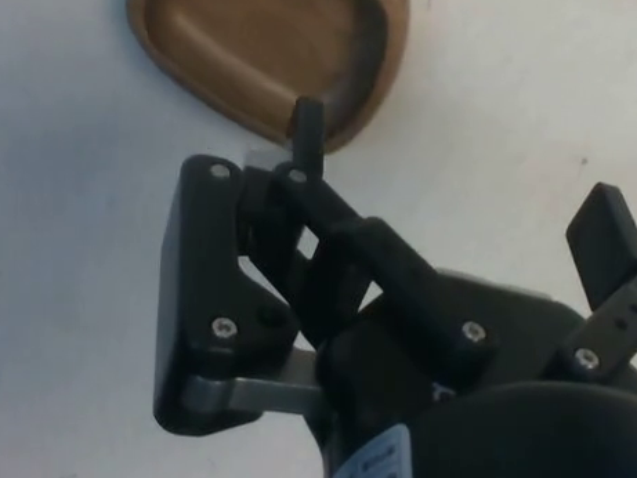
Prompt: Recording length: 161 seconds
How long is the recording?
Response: 161 seconds

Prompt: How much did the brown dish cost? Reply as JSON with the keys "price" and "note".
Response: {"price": null, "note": "The price can't be told from the photo."}

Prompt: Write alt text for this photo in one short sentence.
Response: A black robot gripper above a pale surface, with a brown dish partly in view.

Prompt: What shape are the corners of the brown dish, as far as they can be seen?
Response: Rounded

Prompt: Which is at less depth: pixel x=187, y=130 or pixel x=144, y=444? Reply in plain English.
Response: Pixel x=187, y=130 is closer to the camera.

